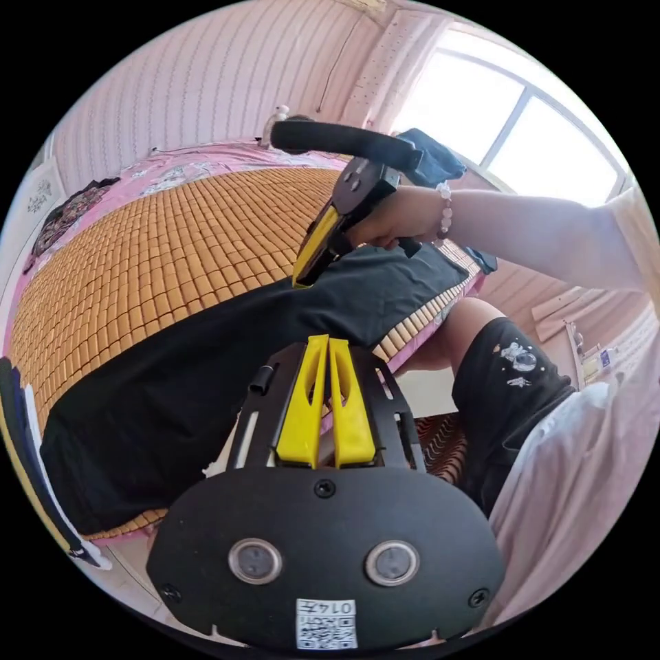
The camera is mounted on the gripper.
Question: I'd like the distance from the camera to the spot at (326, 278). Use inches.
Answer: 13.6 inches

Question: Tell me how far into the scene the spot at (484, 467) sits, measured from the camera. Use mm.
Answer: 201 millimeters

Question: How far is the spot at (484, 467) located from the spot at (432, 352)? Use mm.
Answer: 408 millimeters

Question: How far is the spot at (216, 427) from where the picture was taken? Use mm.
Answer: 180 millimeters

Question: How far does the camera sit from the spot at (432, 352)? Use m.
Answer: 0.571 meters

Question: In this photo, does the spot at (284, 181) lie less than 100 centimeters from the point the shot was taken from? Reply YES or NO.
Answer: YES

